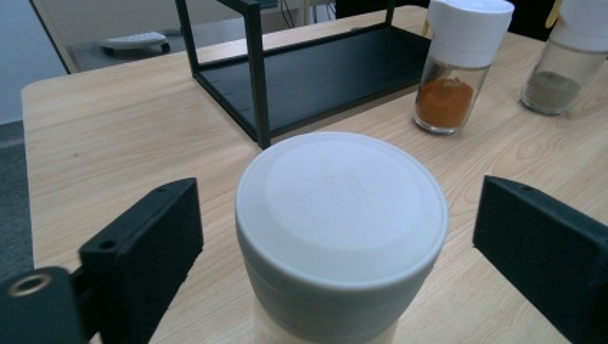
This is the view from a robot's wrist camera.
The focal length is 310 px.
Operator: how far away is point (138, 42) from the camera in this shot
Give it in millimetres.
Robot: In camera coordinates, point (138, 42) has a depth of 1939 millimetres.
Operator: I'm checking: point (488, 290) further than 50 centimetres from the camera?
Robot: no
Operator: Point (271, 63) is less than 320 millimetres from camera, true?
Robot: no
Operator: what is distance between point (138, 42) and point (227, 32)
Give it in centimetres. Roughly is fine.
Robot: As the crow flies, point (138, 42) to point (227, 32) is 62 centimetres.
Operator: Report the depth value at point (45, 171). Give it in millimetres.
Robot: Point (45, 171) is at a depth of 322 millimetres.
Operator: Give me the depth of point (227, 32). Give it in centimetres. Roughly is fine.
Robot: Relative to the camera, point (227, 32) sits at a depth of 228 centimetres.
